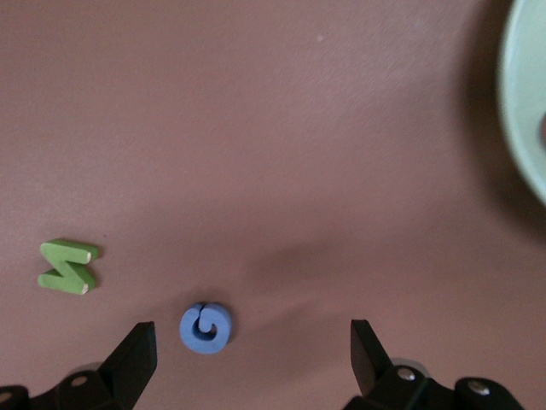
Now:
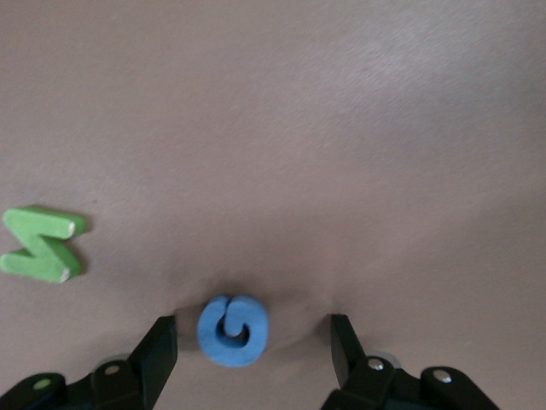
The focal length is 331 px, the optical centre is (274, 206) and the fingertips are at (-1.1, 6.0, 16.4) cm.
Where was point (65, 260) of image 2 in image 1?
[84, 279]
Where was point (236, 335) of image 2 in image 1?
[207, 331]
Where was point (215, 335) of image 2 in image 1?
[192, 331]
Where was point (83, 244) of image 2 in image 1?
[97, 266]
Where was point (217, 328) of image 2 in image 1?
[194, 327]
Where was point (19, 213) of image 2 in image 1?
[51, 245]
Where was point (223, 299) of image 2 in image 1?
[198, 306]
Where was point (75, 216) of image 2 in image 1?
[91, 247]
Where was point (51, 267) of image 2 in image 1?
[75, 283]
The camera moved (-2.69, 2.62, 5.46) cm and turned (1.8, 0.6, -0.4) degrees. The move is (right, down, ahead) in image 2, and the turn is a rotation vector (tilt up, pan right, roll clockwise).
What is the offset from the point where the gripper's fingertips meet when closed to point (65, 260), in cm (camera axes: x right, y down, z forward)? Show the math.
Match in image 1: (84, 279)
Lens distortion: small
Without the rotation = (84, 279) rotated by (-1.8, -0.6, 0.4) degrees = (77, 289)
Parallax in y = 289 - 260 = 29 px
Pixels from centre = 289 - 206 = 83 px
Depth = (focal length × move down - pixels from centre × move ahead) / parallax = (331 × 2.62 - 83 × 5.46) / 29 = (867.22 - 453.18) / 29 = 414.04 / 29 = 14.3 cm
Right of the camera ≈ -9.2 cm
Down from the camera ≈ 2.4 cm
From the fingertips = (right, down, depth) - fingertips = (-9.2, 2.4, 14.3) - (-1.1, 6.0, 16.4) = (-8.1, -3.6, -2.1) cm
Would the fingertips close on that exact spot? no
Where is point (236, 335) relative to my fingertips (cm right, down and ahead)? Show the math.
Match in image 1: (207, 331)
Lens distortion: small
Without the rotation = (207, 331) rotated by (-1.8, -0.6, 0.4) degrees = (202, 343)
Parallax in x = 202 - 236 = -34 px
Pixels from centre = 202 - 274 = -72 px
Depth = (focal length × move right - pixels from centre × move ahead) / parallax = (331 × (-2.69) - (-72) × 5.46) / (-34) = (-890.39 - (-393.12)) / (-34) = -497.27 / (-34) = 14.6 cm
Right of the camera = (x - centre x) × depth / focal length = (236 - 274) × 14.6 / 331 = -1.7 cm
Down from the camera = (y - centre y) × depth / focal length = (335 - 206) × 14.6 / 331 = 5.7 cm
From the fingertips = (right, down, depth) - fingertips = (-1.7, 5.7, 14.6) - (-1.1, 6.0, 16.4) = (-0.6, -0.3, -1.8) cm
Would the fingertips close on that exact spot? yes
